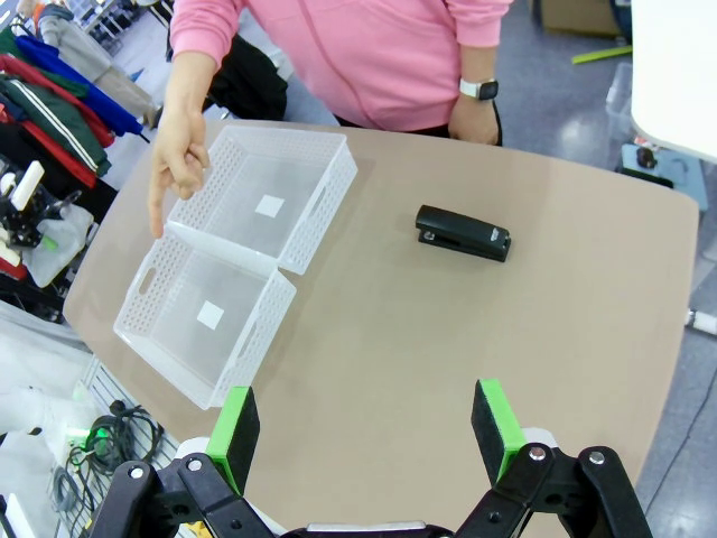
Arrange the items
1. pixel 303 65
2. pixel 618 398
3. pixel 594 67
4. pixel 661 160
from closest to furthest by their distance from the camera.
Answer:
pixel 618 398 → pixel 303 65 → pixel 661 160 → pixel 594 67

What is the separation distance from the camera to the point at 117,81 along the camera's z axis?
214.4 centimetres

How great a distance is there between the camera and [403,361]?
0.483 m

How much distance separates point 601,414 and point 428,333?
0.743 ft

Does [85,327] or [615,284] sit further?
[85,327]

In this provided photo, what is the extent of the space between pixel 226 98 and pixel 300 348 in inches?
72.79

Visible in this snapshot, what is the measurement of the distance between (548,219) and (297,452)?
0.439 metres

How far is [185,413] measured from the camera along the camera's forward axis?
22.92 inches

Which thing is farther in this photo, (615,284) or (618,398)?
(615,284)

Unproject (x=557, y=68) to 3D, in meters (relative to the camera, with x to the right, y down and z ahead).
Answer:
(0.972, -1.020, 1.652)

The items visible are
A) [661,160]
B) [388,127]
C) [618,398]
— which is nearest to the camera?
[618,398]

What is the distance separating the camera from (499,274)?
47.7cm

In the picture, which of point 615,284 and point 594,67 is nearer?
point 615,284

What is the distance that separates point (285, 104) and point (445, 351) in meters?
2.051

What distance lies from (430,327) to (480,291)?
0.074 metres

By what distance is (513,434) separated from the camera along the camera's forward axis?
0.103 m

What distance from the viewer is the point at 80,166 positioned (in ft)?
5.025

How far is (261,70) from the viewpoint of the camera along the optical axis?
1.978 meters

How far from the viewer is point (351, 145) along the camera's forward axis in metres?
0.654

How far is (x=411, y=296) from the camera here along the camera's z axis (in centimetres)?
51.2

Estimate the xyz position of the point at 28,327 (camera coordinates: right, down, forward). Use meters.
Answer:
(-1.800, 0.277, 1.677)

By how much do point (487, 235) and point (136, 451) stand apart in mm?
848

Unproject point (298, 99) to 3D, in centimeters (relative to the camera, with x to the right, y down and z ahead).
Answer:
(-36.6, -106.8, 227.5)
